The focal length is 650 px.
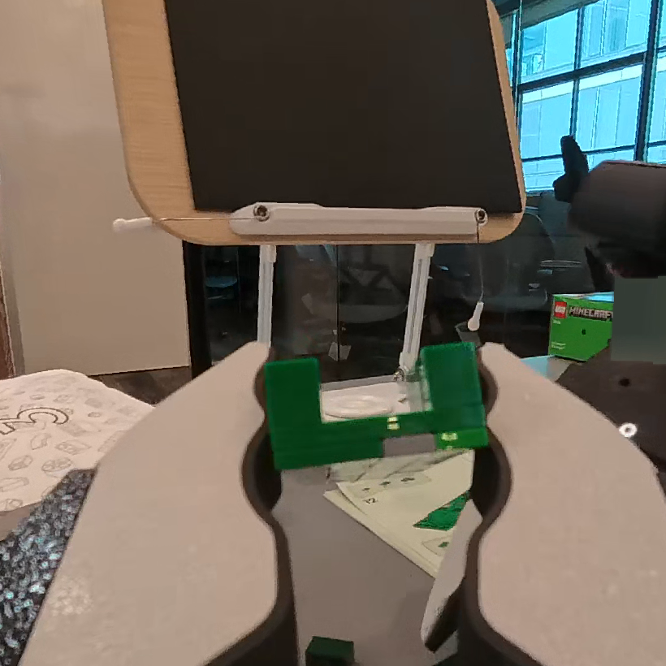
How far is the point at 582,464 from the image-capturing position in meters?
0.09

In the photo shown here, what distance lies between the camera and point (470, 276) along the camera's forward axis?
3.98m

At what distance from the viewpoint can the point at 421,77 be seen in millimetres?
550

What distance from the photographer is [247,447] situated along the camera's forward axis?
97mm

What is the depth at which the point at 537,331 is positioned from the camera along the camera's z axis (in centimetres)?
384.8

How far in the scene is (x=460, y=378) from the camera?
0.325 feet

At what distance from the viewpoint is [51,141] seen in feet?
11.68

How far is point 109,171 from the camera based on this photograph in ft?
12.18

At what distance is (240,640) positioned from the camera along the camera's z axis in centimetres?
6.7
